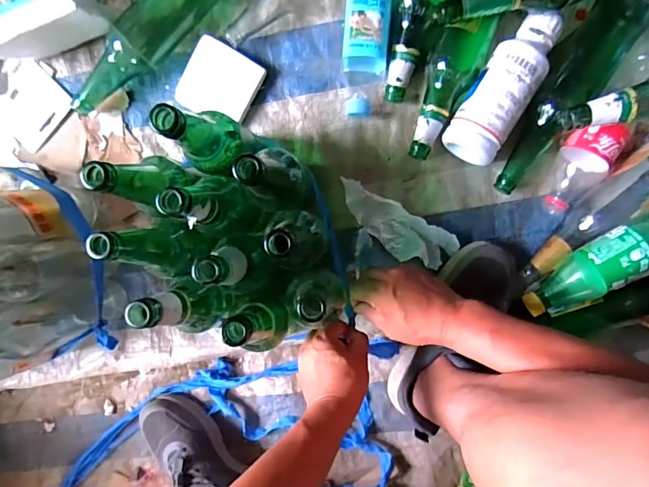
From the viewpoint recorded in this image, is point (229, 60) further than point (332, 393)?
Yes

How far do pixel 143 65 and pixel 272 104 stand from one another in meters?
0.176

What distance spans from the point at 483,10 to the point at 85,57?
0.534 metres

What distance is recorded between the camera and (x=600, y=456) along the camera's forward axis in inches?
7.36

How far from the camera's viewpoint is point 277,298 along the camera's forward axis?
48.6 centimetres

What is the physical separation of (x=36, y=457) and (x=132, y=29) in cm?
68.3

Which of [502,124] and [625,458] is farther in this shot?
[502,124]

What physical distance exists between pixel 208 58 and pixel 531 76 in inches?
16.23

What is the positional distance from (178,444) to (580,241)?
627 millimetres

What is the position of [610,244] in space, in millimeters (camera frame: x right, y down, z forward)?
(330, 2, 480)

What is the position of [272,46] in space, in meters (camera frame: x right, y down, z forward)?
(-0.070, -0.267, 0.606)

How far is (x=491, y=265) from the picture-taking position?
1.775ft

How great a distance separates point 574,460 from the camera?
0.198 metres

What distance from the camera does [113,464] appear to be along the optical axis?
689mm

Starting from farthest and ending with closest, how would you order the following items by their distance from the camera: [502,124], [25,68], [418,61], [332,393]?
[25,68] → [418,61] → [502,124] → [332,393]

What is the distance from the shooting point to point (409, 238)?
599 millimetres

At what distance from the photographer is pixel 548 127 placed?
1.744 ft

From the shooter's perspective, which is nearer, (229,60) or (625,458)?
(625,458)

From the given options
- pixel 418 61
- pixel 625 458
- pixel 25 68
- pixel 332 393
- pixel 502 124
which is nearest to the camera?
pixel 625 458

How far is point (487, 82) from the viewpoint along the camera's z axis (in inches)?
20.70

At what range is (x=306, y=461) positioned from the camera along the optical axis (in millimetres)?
370

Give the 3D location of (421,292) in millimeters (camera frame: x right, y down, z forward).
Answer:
(107, 54, 460)

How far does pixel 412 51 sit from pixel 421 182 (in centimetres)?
16.6
